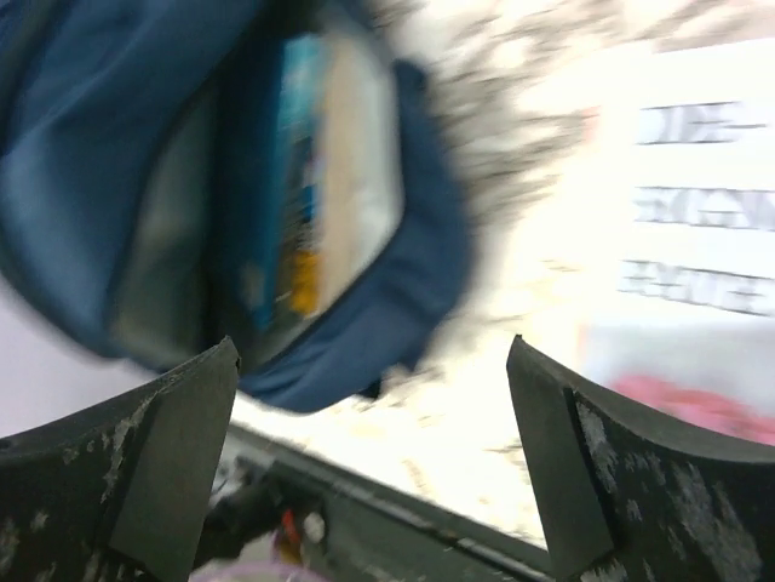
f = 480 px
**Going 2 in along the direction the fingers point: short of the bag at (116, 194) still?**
yes

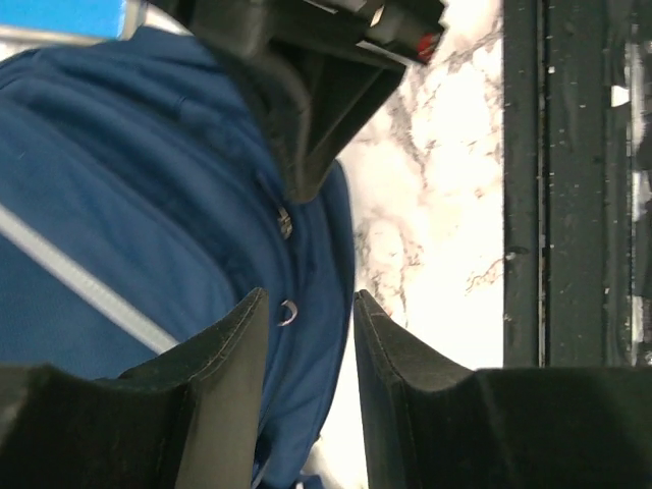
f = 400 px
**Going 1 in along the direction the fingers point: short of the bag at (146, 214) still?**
yes

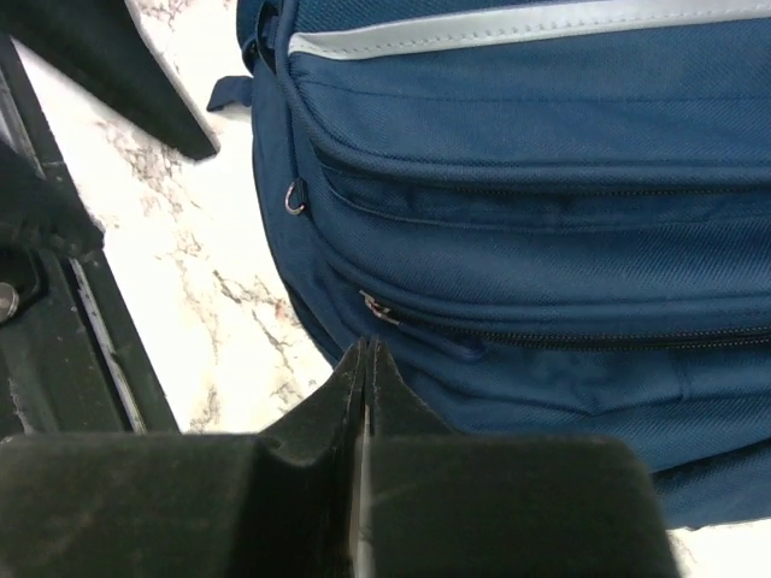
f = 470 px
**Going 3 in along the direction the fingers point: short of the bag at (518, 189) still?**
no

